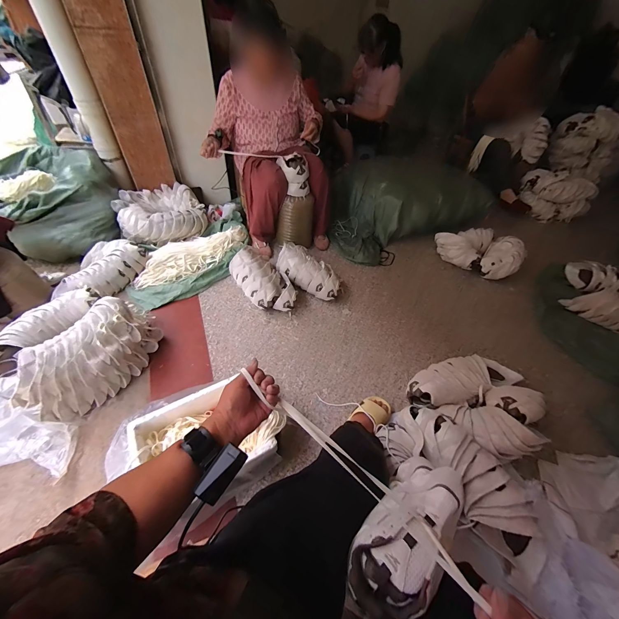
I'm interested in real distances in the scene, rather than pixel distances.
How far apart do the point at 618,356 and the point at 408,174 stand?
1306 millimetres

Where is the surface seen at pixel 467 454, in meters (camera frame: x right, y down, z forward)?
(0.415, 0.381, 0.722)

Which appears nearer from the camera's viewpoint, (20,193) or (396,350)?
(396,350)

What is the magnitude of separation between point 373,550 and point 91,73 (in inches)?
72.52

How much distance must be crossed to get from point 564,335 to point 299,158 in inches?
57.55

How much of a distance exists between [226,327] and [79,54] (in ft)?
4.193

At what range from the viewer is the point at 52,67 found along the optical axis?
1269 millimetres

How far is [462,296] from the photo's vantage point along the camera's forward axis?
1.414 m

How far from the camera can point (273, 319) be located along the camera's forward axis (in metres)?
1.227

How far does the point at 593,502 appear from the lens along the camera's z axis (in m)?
0.792

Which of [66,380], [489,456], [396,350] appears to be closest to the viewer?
[489,456]

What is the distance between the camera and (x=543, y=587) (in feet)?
2.103

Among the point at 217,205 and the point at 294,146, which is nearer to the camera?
the point at 294,146

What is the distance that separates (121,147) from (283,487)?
5.902 ft

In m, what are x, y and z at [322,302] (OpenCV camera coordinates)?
(0.064, -0.034, 1.316)

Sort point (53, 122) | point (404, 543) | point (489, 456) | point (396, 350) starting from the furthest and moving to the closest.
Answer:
point (53, 122)
point (396, 350)
point (489, 456)
point (404, 543)

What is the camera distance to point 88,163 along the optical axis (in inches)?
57.41

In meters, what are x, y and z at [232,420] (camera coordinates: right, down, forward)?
(-0.114, 0.164, 0.408)

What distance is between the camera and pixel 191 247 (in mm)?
1443

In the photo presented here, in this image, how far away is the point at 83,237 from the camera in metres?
1.479

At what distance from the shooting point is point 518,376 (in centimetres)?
102.4

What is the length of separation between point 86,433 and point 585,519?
4.950 feet

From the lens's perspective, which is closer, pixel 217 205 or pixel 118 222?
pixel 118 222
